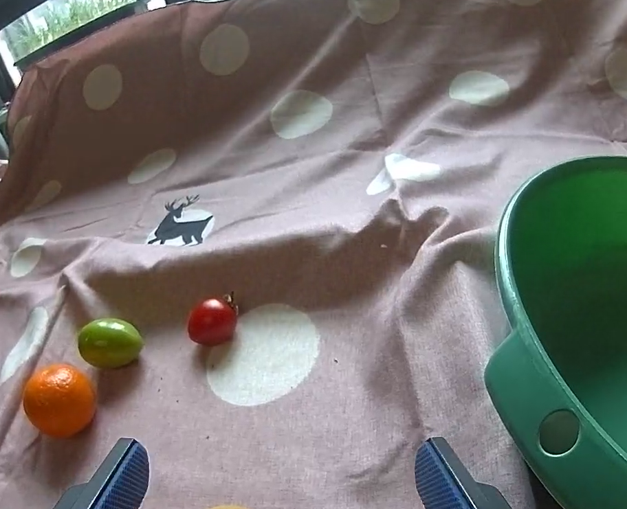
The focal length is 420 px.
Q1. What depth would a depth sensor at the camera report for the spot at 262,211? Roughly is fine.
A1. 0.36 m

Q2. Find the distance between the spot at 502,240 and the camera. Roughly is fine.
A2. 0.15 m

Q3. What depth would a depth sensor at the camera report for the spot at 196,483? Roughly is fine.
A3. 0.18 m

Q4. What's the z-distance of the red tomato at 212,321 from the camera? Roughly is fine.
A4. 0.24 m

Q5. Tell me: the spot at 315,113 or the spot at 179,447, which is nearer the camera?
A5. the spot at 179,447

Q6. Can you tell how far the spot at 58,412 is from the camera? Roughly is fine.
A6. 0.19 m

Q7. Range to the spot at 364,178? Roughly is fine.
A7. 0.36 m

